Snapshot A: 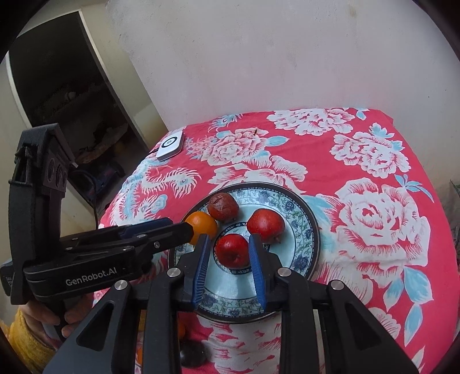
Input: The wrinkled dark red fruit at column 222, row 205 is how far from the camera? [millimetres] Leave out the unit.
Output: 174
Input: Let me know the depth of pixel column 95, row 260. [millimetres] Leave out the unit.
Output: 68
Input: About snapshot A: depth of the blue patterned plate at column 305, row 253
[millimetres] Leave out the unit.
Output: 134
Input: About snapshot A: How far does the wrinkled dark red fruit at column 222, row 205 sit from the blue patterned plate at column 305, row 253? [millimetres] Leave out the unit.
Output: 89
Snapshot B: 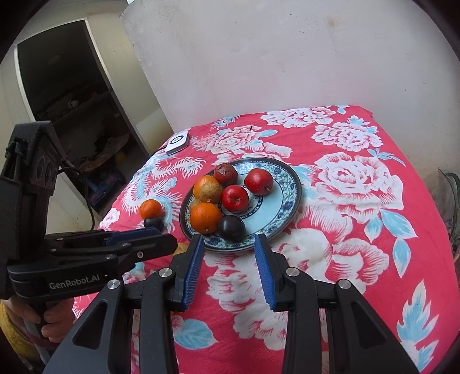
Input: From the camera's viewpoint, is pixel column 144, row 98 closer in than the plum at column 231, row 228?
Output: no
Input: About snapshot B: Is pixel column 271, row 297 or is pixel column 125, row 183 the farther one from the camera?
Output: pixel column 125, row 183
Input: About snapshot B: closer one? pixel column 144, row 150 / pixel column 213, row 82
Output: pixel column 213, row 82
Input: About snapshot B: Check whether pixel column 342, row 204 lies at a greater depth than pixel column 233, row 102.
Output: no
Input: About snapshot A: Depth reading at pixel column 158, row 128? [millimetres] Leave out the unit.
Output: 1437
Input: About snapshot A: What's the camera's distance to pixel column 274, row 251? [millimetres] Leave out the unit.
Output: 150
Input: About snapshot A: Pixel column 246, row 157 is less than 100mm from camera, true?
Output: no
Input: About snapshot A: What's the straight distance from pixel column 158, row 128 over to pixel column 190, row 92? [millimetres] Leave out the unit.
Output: 1249
